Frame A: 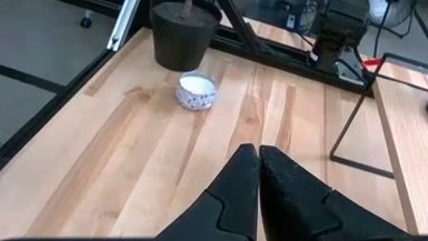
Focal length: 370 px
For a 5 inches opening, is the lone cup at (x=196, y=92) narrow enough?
yes

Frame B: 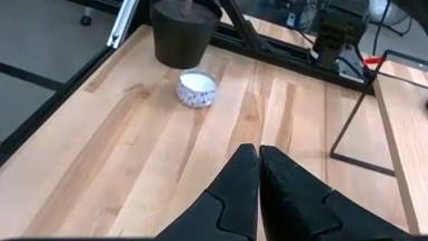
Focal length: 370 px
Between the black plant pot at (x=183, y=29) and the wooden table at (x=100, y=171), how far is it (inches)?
9.9 inches

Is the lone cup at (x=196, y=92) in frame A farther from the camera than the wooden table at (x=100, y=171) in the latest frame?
yes

